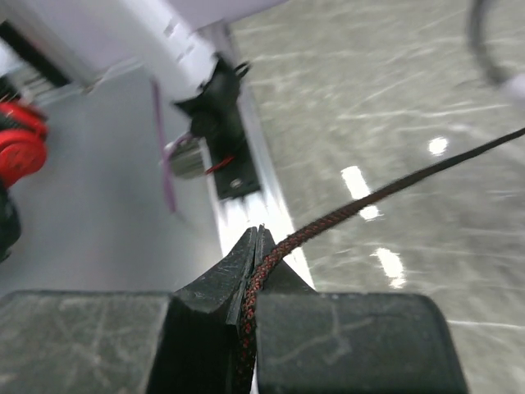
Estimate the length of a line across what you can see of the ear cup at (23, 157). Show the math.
Physical span ≈ 7.9 cm
Endpoints: (23, 130), (23, 176)
Span in the image = 176 - 130 = 46 px
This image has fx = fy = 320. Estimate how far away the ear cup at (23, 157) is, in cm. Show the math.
Distance = focal length · physical span / span in the image = 320 · 7.9 / 46 = 55.0 cm
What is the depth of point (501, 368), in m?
0.327
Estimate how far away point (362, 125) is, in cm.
48.1
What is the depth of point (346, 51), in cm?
54.8
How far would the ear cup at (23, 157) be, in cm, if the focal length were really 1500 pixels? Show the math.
Distance = focal length · physical span / span in the image = 1500 · 7.9 / 46 = 257.6 cm
